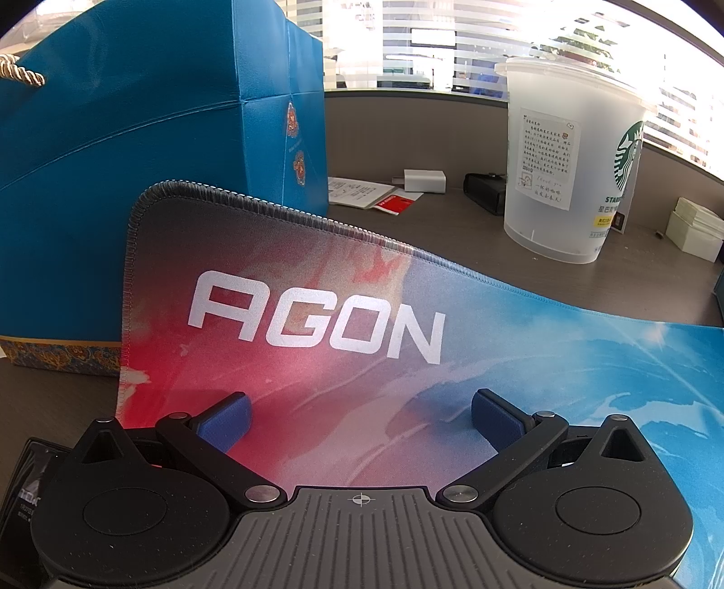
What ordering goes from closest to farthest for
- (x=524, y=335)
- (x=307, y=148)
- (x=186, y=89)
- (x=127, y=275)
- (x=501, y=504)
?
(x=501, y=504)
(x=186, y=89)
(x=127, y=275)
(x=524, y=335)
(x=307, y=148)

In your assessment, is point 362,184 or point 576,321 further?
point 362,184

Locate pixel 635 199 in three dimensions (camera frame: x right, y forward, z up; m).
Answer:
(0.397, 0.353, 0.165)

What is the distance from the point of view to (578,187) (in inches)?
8.86

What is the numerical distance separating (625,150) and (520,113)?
0.097m

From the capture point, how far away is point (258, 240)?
11.4 cm

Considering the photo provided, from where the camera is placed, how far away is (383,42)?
337 millimetres

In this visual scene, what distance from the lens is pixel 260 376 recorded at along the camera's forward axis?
14.7 cm

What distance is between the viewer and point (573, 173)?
0.720ft

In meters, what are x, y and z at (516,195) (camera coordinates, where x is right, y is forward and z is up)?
(0.143, 0.278, 0.109)

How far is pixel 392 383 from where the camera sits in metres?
0.165

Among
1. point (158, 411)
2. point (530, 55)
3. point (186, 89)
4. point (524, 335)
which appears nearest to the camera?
point (186, 89)

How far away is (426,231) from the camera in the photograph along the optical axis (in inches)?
12.41

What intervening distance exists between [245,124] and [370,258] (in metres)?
0.079

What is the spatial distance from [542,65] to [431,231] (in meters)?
0.189

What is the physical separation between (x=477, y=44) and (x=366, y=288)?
39.1 cm

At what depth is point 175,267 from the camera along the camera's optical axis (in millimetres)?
106

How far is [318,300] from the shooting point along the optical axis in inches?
5.59

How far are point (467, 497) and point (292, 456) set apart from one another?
9.5cm

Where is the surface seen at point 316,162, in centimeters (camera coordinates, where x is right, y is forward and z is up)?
(-4.2, 28.3, 13.6)

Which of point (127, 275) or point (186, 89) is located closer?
point (186, 89)

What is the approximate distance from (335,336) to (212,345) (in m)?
0.057
